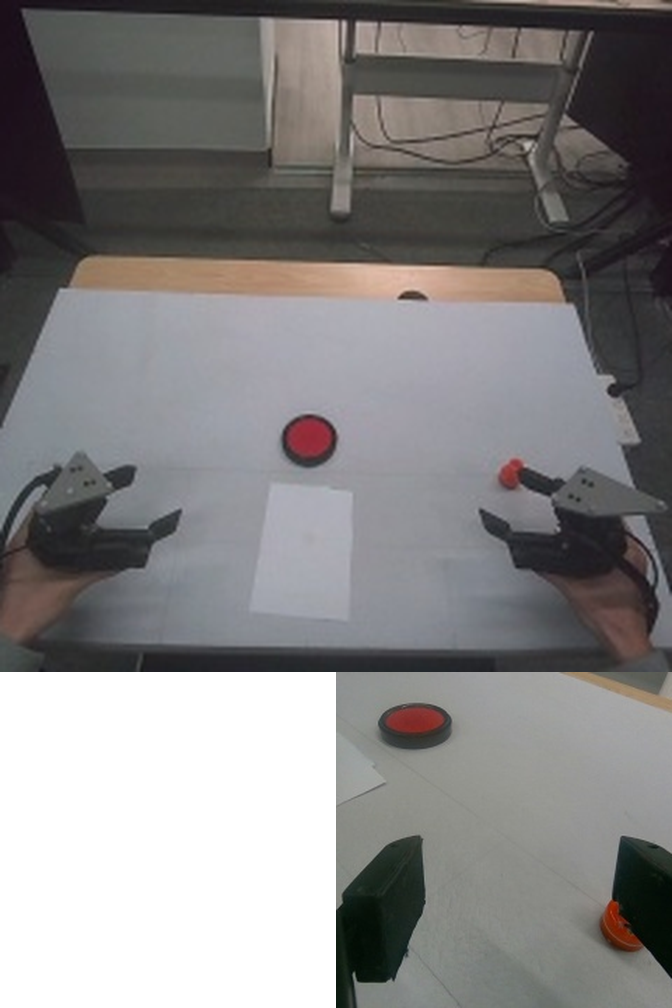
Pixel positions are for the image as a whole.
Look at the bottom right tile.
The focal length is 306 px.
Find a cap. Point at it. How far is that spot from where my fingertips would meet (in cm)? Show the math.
Where the fingertips would meet: pixel (516, 857), depth ≈ 11.2 cm
Cap: pixel (615, 930), depth ≈ 15.4 cm
Ahead = object depth − fingertip depth = 15.4 − 11.2 = 4.2 cm
Right of the fingertips ≈ 5.4 cm
Down from the fingertips ≈ 4.0 cm
Distance = √(ahead² + right² + down²) = √(4.2² + 5.4² + 4.0²) = 7.9 cm
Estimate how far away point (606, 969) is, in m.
0.151
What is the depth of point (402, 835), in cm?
20.6
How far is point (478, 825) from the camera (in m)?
0.216
